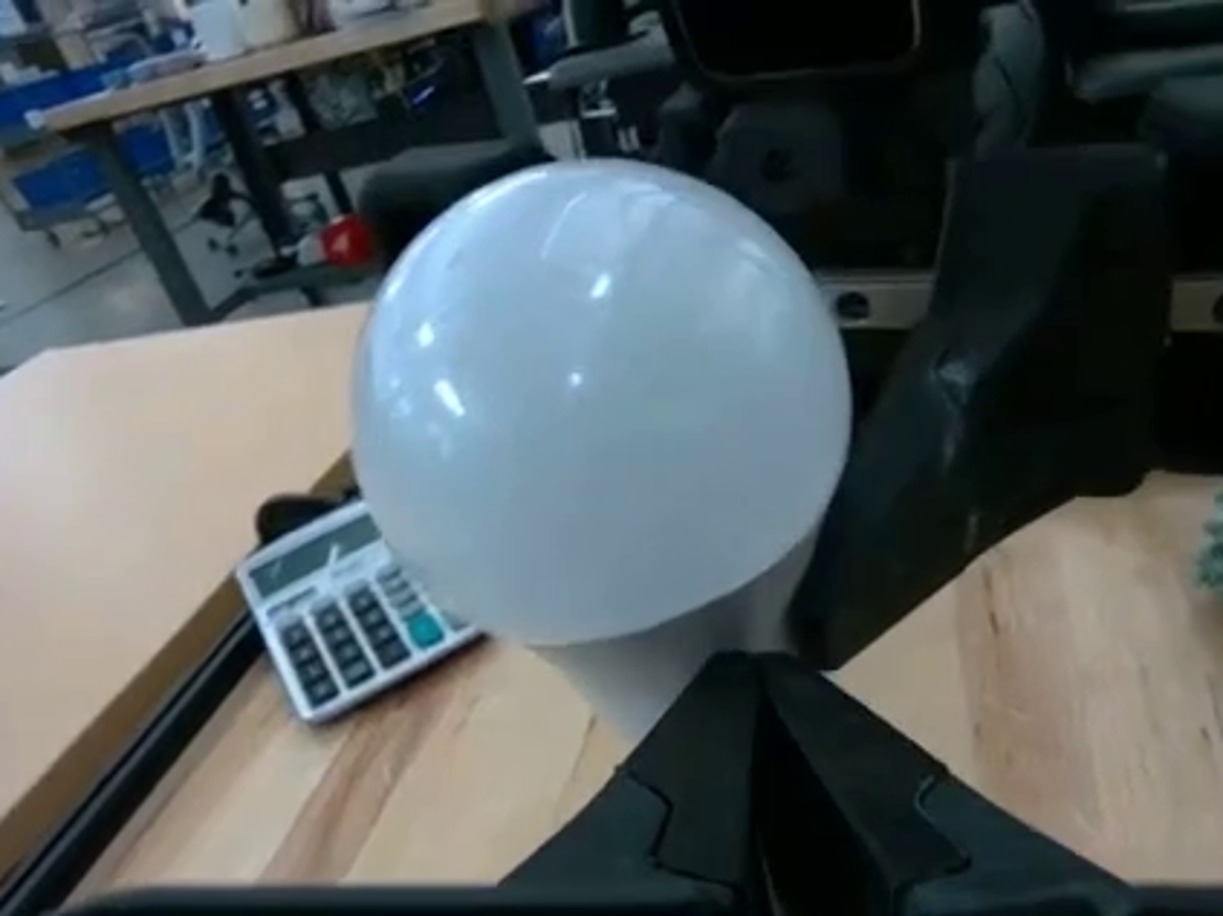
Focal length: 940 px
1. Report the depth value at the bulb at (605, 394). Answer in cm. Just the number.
9.6
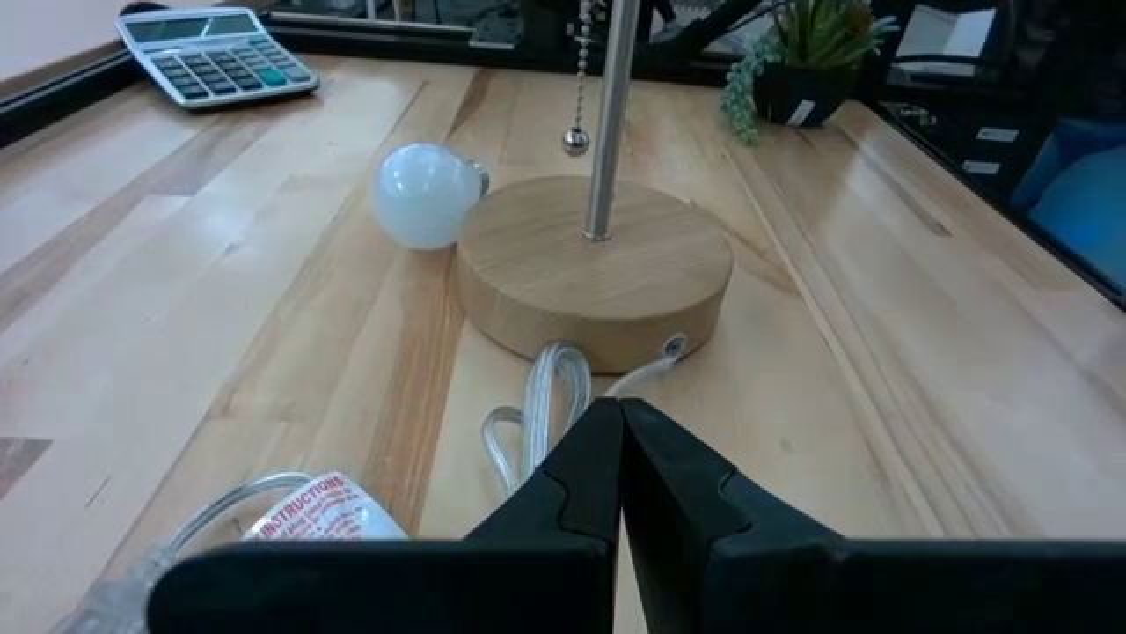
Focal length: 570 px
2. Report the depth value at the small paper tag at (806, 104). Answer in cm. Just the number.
53.5
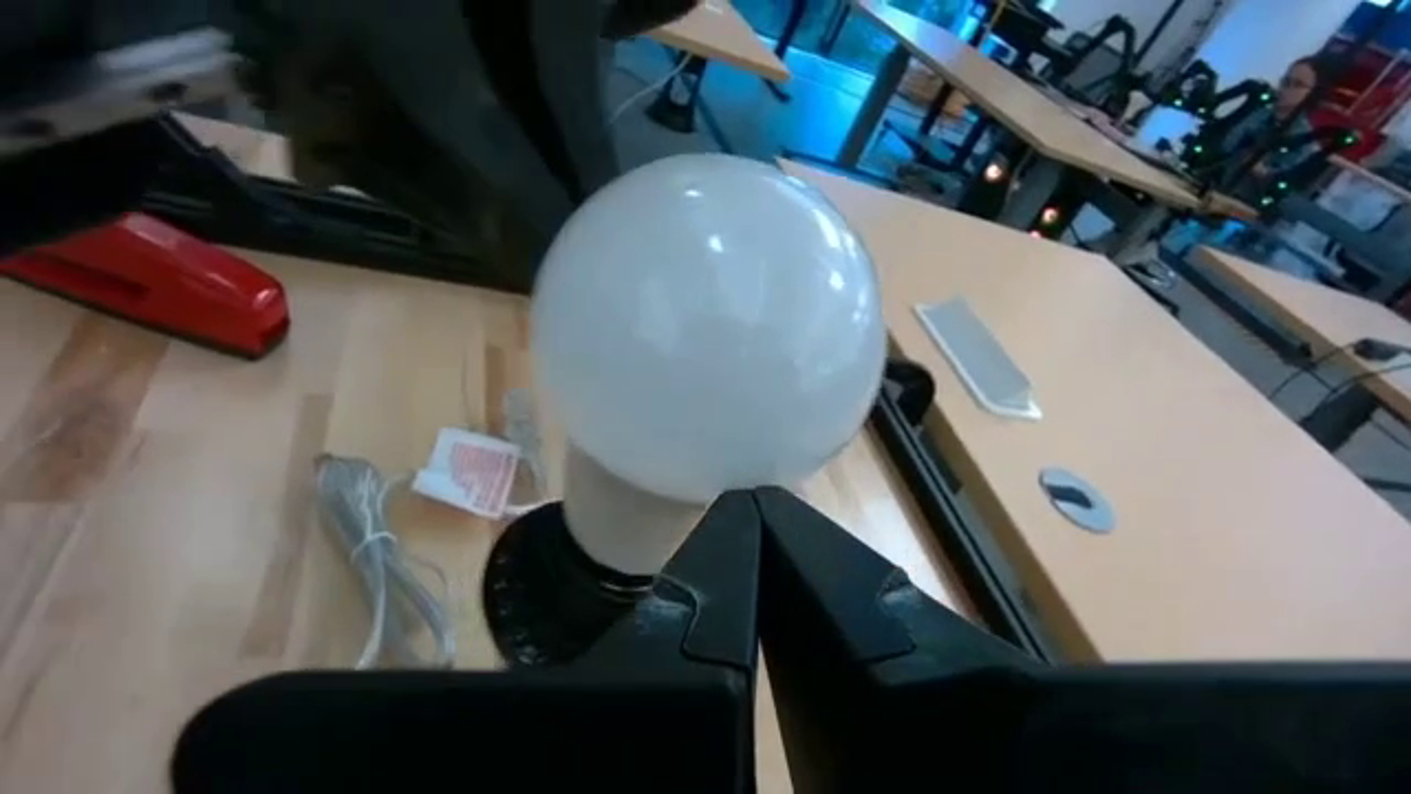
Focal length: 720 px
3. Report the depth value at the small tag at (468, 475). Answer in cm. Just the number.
42.5
